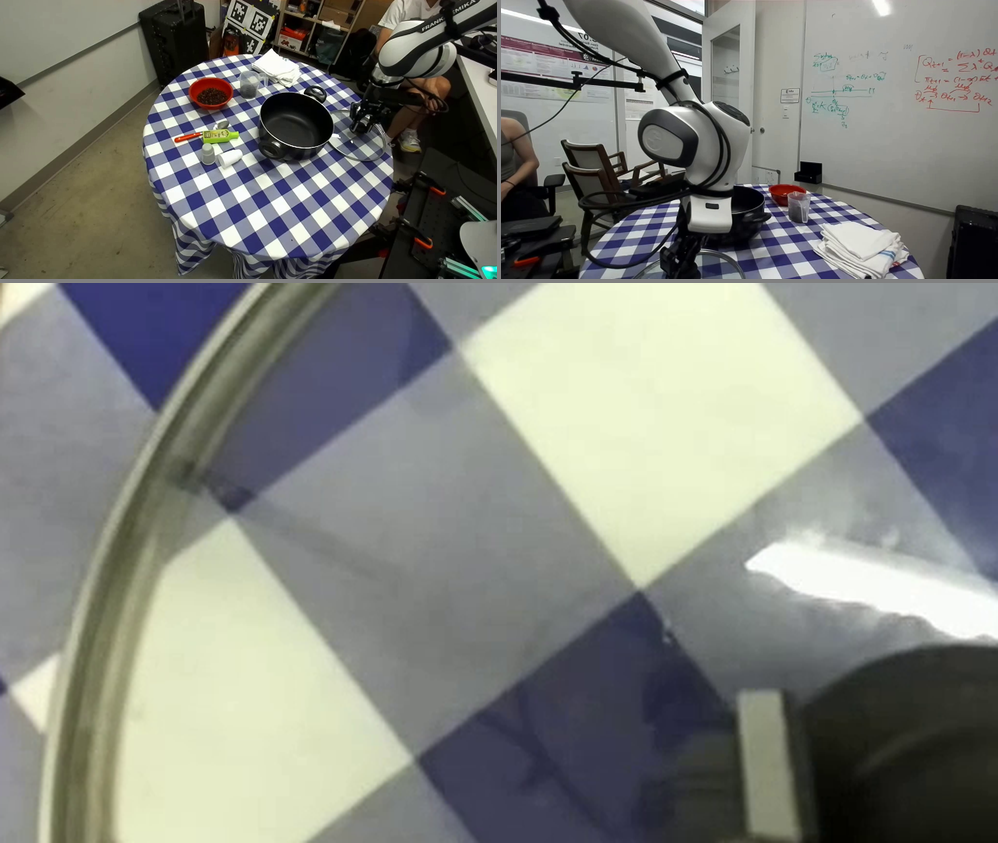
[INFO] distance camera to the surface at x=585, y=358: 20.9 centimeters
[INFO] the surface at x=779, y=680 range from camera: 20.4 centimeters
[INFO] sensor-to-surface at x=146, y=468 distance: 21.1 centimeters
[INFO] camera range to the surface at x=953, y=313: 20.1 centimeters
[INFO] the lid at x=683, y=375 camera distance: 20.7 centimeters
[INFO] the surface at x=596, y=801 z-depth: 20.8 centimeters
